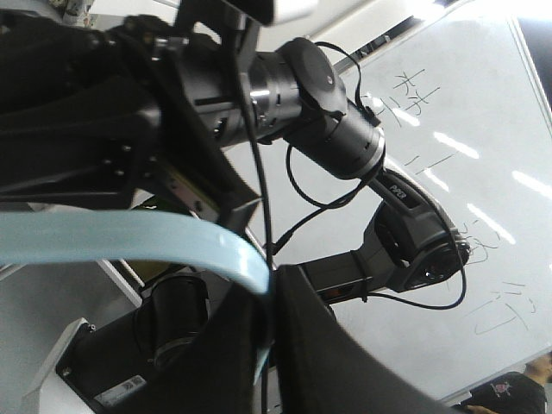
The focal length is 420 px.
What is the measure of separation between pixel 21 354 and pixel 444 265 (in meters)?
1.348

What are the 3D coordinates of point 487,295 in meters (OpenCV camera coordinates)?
(0.678, 0.331, 1.293)

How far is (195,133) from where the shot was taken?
189 millimetres

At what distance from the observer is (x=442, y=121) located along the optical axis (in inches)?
44.60

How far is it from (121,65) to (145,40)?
17 mm

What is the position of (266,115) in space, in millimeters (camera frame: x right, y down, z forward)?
(1, -47, 274)

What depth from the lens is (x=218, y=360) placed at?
7.1cm

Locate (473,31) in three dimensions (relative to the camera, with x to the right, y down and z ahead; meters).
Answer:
(0.522, -0.390, 1.068)

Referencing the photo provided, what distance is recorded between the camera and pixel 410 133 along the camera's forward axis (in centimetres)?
114.4

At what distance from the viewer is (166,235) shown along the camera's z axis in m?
0.081

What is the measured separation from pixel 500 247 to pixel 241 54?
4.136 feet

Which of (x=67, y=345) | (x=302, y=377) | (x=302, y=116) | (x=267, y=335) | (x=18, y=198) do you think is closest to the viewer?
(x=302, y=377)

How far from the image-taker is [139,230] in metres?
0.079

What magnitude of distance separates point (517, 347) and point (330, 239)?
2.343 ft

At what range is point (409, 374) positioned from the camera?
138.9 cm

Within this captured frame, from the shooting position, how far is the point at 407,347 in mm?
1355

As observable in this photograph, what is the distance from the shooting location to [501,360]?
4.480 ft

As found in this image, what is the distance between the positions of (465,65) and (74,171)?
1.128 meters

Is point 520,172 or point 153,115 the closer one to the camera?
point 153,115

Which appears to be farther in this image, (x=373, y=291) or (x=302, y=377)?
(x=373, y=291)

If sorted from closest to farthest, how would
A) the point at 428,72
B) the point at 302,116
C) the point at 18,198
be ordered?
1. the point at 18,198
2. the point at 302,116
3. the point at 428,72

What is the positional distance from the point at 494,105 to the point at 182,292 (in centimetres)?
101.3

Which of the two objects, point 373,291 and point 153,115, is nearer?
point 153,115
